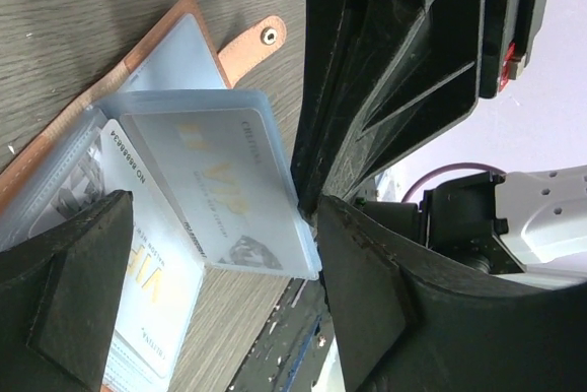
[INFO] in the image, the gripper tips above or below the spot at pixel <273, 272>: above
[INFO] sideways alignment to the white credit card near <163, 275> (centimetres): left by 2.4
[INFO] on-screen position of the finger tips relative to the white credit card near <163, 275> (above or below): above
